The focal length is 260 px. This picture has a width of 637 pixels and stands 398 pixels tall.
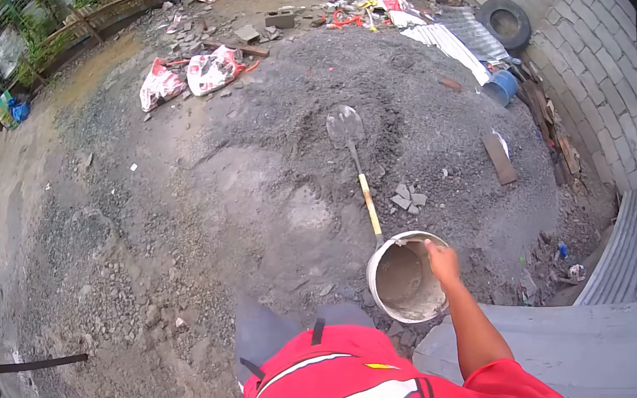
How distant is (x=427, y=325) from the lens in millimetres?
1221

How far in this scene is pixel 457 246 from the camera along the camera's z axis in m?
1.408

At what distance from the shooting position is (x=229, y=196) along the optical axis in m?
1.578

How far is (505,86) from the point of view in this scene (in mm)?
1650

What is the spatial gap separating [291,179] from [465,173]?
1.186 m

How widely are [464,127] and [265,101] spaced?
4.810ft

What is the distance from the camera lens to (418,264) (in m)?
1.077

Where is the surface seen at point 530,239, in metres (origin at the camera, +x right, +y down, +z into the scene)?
(1.552, 0.251, 1.423)

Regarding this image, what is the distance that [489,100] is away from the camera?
1726 millimetres

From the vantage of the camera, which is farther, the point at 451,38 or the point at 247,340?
the point at 451,38

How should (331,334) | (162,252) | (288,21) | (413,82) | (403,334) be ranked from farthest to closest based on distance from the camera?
(288,21), (413,82), (162,252), (403,334), (331,334)

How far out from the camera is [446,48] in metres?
2.007

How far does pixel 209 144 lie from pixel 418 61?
1710 millimetres

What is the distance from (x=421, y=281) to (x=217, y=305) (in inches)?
42.58

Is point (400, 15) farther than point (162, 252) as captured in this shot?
Yes

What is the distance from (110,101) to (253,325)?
2252 millimetres

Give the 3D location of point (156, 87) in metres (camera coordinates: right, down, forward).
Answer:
(-1.210, -0.880, 1.573)

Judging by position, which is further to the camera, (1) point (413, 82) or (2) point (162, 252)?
(1) point (413, 82)

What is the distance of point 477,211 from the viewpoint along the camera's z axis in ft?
4.900

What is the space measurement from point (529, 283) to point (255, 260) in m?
1.828

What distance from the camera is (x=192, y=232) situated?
1.446 metres

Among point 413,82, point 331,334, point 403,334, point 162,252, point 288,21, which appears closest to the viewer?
point 331,334

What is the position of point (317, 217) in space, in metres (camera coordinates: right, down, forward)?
(-0.006, 0.113, 1.578)
